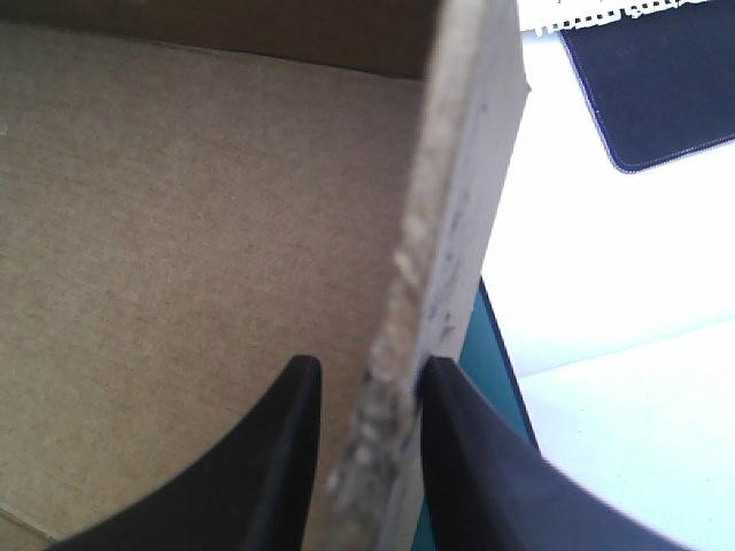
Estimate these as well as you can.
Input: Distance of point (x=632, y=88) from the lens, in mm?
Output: Close to 337 mm.
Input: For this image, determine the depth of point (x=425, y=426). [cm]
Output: Depth: 11.4 cm.
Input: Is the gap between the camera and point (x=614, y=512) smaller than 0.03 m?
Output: no
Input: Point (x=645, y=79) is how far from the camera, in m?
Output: Roughly 0.336 m from the viewpoint.
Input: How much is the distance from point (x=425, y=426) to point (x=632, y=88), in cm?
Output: Close to 29.6 cm.
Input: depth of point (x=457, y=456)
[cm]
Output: Its depth is about 8.7 cm.
